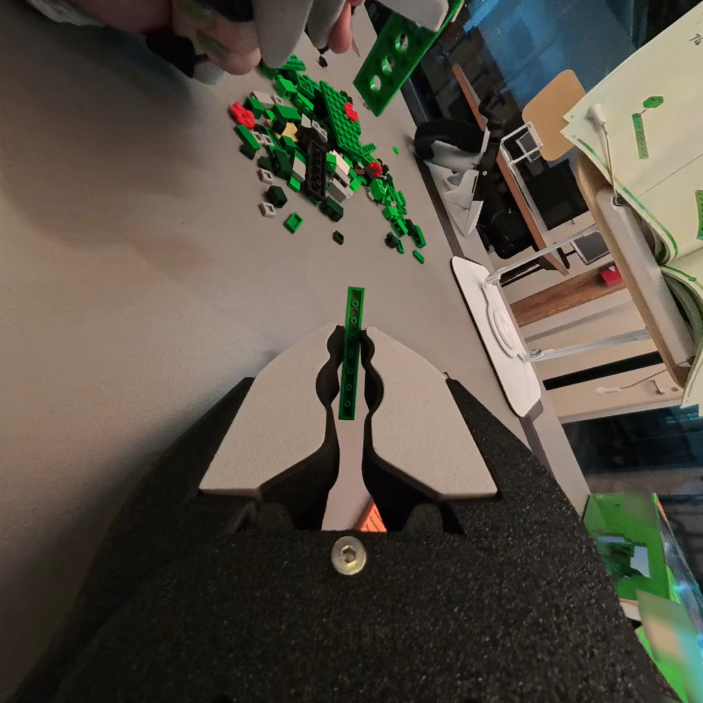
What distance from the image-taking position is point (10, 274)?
0.092 meters

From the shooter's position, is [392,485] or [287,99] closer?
[392,485]

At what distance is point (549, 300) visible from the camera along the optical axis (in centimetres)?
212.7

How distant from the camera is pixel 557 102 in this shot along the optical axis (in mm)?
1421

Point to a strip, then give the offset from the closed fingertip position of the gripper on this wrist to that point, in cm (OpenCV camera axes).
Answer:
[352, 353], offset (0.0, 1.1, -0.5)

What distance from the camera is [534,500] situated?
0.062 metres

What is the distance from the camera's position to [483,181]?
1.395 feet

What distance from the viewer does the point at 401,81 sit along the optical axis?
0.112 m

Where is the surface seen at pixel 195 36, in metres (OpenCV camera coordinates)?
(-0.074, -0.150, 0.141)

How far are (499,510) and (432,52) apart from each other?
19.354 feet

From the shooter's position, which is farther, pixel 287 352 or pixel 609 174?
pixel 609 174

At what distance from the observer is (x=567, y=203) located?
2.192m

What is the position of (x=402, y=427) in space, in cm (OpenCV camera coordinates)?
(1.4, 2.0, 7.8)

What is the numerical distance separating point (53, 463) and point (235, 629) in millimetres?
82

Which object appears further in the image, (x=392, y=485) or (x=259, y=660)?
(x=392, y=485)

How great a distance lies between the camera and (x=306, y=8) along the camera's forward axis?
0.102 m

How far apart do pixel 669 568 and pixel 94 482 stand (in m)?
0.452

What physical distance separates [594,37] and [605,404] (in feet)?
12.267
